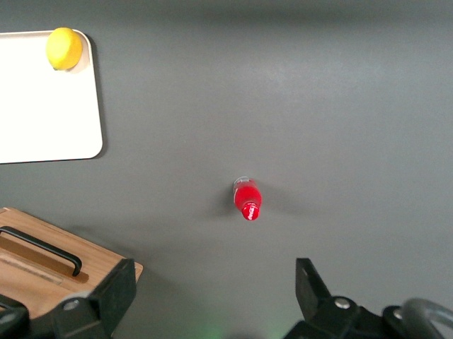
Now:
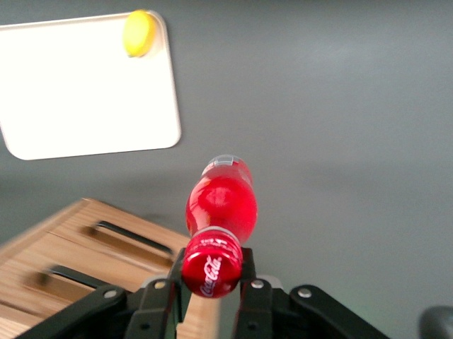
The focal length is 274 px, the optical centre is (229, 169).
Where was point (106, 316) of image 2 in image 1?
on the gripper
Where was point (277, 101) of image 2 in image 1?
[196, 116]
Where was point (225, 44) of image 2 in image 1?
[146, 62]
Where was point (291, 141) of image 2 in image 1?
[211, 155]
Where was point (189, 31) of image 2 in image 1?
[113, 50]
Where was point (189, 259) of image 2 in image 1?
moved
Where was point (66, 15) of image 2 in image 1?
out of view
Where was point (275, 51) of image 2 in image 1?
[193, 71]
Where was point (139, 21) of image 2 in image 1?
[61, 36]
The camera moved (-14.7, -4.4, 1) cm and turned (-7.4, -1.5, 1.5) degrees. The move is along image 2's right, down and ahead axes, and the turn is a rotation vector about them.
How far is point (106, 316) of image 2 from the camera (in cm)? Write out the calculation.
Same point in image 1: it moves with the camera, so can't triangulate
Depth by eye ≈ 9.8 cm
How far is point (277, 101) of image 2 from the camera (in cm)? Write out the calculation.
Same point in image 1: (196, 116)
Lens distortion: small
Corrected for the turn = (196, 116) rotated by (7.4, 1.5, -1.5) degrees = (200, 79)
Parallax in x = 200 - 277 = -77 px
Pixels from centre = 200 - 229 = -29 px
Depth = (focal length × move right - pixels from centre × move ahead) / parallax = (274 × (-14.7) - (-29) × 1) / (-77) = (-4027.8 - (-29)) / (-77) = -3998.8 / (-77) = 51.9 cm
